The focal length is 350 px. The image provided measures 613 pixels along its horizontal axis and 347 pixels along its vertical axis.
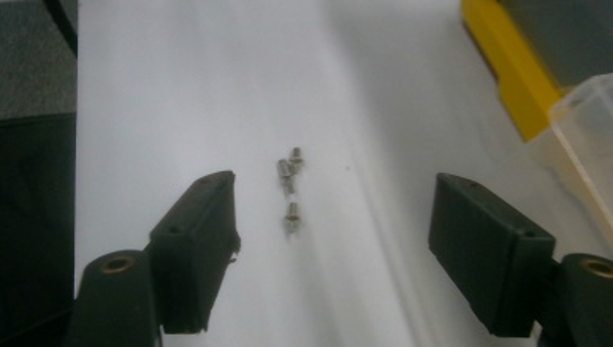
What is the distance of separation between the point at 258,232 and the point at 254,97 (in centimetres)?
8.3

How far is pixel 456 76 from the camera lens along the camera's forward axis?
23.3 centimetres

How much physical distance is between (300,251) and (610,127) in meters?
0.129

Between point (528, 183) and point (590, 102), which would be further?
point (528, 183)

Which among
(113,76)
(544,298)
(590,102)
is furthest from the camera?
(113,76)

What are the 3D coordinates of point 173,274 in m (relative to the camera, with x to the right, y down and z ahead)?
(-0.026, 0.020, 0.068)

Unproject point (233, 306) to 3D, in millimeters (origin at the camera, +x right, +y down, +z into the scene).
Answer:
(-34, 63, 162)

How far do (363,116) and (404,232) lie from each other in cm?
7.4

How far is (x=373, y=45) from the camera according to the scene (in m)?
0.236

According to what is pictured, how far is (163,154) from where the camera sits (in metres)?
0.189

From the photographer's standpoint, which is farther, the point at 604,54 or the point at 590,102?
the point at 604,54

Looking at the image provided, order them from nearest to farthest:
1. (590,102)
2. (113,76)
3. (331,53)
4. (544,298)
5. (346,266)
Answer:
(544,298) → (590,102) → (346,266) → (113,76) → (331,53)

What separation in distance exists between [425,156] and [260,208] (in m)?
0.102

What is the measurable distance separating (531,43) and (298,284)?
0.659 ft

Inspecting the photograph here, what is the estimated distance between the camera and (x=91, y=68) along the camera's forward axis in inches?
8.06

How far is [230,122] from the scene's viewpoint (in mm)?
201

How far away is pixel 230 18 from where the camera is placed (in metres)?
0.232

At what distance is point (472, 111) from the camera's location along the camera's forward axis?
22.2 centimetres

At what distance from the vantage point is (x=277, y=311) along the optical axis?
0.534ft

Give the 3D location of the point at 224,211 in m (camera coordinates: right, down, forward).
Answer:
(-0.021, 0.010, 0.087)

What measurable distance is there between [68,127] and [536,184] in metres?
0.351

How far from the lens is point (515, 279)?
0.235ft

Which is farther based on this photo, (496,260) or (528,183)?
(528,183)
